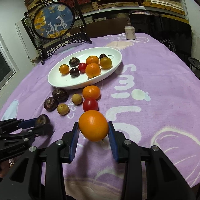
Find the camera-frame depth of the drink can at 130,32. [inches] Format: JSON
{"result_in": 17.4}
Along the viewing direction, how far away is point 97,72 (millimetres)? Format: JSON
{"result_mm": 234}
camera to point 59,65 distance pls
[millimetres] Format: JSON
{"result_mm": 342}
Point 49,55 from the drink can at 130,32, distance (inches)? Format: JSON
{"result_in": 23.3}
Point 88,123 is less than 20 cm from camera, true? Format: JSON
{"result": true}
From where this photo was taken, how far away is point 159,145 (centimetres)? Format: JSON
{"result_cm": 11.1}
